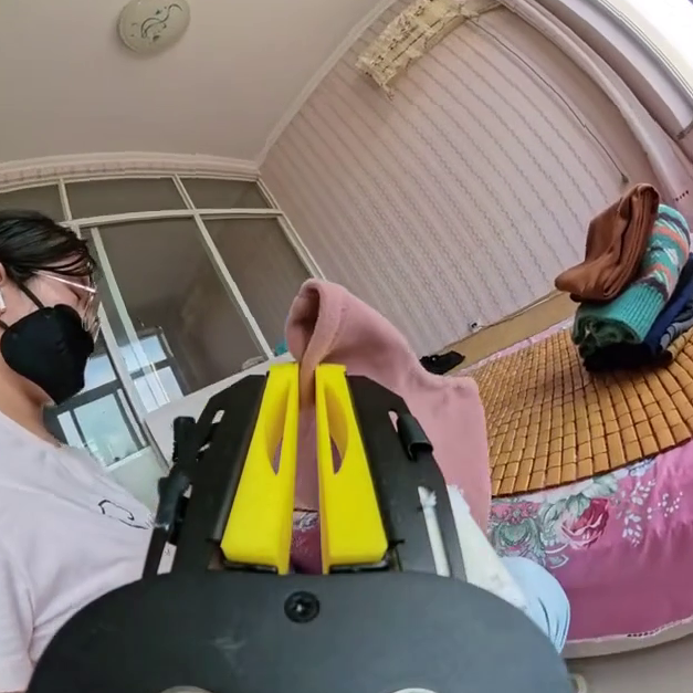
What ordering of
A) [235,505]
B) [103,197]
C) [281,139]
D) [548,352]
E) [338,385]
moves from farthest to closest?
[281,139] → [103,197] → [548,352] → [338,385] → [235,505]

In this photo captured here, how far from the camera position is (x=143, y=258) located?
1914mm

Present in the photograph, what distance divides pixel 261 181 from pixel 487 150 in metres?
2.305

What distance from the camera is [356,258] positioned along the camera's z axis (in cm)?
271.8

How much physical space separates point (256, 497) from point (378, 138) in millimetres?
2805

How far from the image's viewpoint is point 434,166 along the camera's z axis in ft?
6.851

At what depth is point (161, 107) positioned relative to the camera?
1753 mm

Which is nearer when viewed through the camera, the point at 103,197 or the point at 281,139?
the point at 103,197

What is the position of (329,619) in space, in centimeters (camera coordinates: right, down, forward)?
(-0.1, 4.5, 3.9)

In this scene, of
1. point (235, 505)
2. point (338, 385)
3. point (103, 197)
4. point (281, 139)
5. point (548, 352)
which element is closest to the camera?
point (235, 505)

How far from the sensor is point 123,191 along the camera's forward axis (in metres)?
1.929

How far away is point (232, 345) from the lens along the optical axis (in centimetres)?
219.1

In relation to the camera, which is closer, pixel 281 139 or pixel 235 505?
pixel 235 505

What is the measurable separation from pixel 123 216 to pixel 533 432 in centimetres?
267.7

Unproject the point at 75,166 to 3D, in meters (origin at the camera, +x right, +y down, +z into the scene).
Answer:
(-2.057, -1.480, 1.585)

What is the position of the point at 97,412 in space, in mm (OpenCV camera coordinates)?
(-1451, 381, 1409)

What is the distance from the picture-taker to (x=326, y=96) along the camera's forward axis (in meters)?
2.327

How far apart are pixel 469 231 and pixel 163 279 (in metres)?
2.276

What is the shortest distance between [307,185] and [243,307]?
143.3cm

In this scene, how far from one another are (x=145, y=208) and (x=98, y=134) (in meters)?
0.768

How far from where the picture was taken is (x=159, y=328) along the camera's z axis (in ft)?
6.094

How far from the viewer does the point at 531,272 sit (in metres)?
1.954

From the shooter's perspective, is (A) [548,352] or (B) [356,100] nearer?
(A) [548,352]
